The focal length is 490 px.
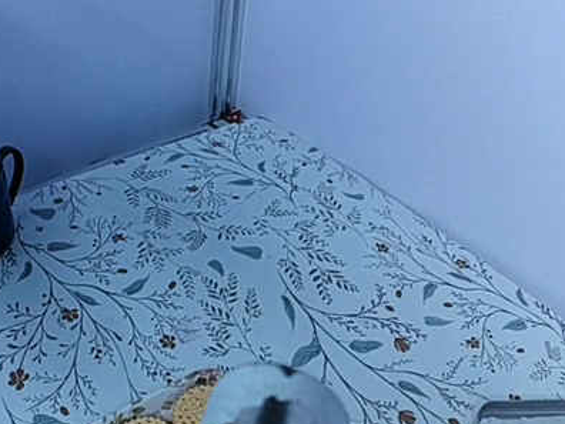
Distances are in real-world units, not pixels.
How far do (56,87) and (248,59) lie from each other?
0.284 m

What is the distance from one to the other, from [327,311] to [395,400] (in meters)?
0.104

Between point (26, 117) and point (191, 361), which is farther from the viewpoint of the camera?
point (26, 117)

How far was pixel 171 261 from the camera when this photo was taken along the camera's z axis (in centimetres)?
45.3

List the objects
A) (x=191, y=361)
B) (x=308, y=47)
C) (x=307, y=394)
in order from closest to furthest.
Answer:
(x=307, y=394) < (x=191, y=361) < (x=308, y=47)

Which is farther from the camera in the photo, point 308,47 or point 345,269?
point 308,47

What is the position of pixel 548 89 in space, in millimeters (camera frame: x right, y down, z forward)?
(256, -117, 410)

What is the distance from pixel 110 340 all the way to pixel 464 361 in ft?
1.010

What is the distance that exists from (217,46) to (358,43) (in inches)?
9.27

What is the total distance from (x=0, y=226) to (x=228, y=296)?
0.747ft

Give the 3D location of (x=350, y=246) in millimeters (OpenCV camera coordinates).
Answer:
(71, 36, 508)

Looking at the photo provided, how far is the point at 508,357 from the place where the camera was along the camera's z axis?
0.411 m

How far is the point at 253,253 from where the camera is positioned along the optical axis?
1.568 ft

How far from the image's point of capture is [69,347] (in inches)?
14.04

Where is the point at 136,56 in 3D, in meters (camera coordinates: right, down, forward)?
(-0.190, -0.206, 0.597)

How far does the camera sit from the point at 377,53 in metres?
0.538

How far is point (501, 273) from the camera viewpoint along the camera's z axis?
1.684 ft

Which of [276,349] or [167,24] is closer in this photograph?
[276,349]

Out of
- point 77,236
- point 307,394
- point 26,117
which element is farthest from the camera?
point 26,117

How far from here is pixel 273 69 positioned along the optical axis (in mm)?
664

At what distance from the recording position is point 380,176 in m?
0.601

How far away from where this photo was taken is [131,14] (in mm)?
558

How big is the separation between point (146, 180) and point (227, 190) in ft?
0.316
